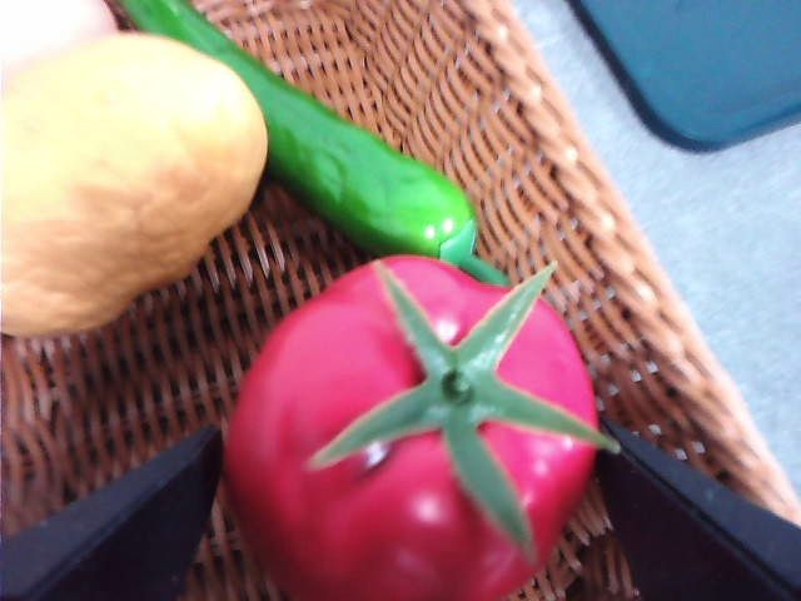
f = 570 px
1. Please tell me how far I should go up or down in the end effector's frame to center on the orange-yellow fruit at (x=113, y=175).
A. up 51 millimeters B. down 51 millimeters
A
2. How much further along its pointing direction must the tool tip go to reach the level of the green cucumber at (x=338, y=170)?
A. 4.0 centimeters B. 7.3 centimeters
B
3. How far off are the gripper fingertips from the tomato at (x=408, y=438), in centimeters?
2.5 centimeters
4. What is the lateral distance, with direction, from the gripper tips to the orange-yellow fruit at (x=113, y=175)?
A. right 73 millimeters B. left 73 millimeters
B
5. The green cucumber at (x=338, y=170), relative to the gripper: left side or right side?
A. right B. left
B
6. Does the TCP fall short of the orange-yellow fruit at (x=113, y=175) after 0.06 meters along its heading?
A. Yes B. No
B
